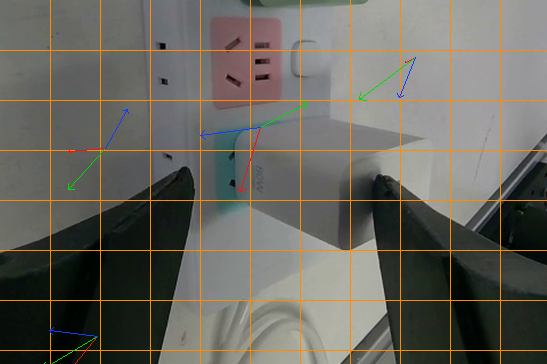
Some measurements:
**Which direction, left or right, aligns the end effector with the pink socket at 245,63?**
Left

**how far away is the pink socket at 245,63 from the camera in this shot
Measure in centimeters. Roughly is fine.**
Approx. 17 centimeters

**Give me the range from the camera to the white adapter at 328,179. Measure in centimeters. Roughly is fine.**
Approx. 14 centimeters

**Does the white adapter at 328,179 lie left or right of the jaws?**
Right

